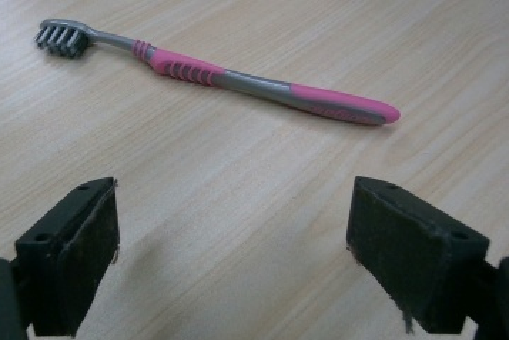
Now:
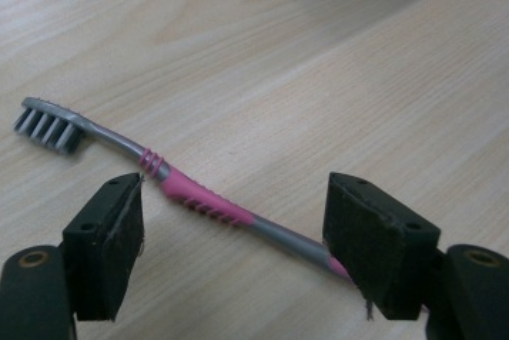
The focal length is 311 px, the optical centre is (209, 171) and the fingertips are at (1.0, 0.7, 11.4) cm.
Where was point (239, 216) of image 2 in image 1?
[213, 70]
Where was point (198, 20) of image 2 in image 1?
out of view
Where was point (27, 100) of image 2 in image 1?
[45, 21]
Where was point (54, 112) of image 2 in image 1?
[65, 24]
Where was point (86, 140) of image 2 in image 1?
[92, 48]
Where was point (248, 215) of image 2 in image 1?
[220, 68]
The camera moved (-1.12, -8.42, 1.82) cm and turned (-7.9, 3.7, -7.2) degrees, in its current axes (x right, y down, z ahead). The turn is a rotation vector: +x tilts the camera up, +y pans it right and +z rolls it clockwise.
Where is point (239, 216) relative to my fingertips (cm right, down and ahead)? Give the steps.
Match in image 1: (213, 70)
Lens distortion: small
With the camera's turn undone = (213, 70) rotated by (7.9, -3.7, 7.2) degrees = (209, 20)
Parallax in y = 20 - 216 = -196 px
Pixels from centre = 20 - 171 = -151 px
Depth = (focal length × move down - pixels from centre × move ahead) / parallax = (311 × (-8.42) - (-151) × 1.82) / (-196) = (-2618.62 - (-274.82)) / (-196) = -2343.8 / (-196) = 12.0 cm
Right of the camera = (x - centre x) × depth / focal length = (239 - 209) × 12.0 / 311 = 1.2 cm
Down from the camera = (y - centre y) × depth / focal length = (216 - 171) × 12.0 / 311 = 1.7 cm
Offset = (right, down, depth) - fingertips = (1.2, 1.7, 12.0) - (1.0, 0.7, 11.4) = (0.2, 1.0, 0.6) cm
Between the fingers? maybe
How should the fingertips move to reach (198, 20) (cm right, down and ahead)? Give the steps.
Match in image 1: out of view, so can't triangulate
Depth ≈ 16.3 cm
Right of the camera = (x - centre x) × depth / focal length = (198 - 209) × 16.3 / 311 = -0.6 cm
Down from the camera = (y - centre y) × depth / focal length = (20 - 171) × 16.3 / 311 = -7.9 cm
Offset = (right, down, depth) - fingertips = (-0.6, -7.9, 16.3) - (1.0, 0.7, 11.4) = (-1.6, -8.6, 4.9) cm
Between the fingers? no
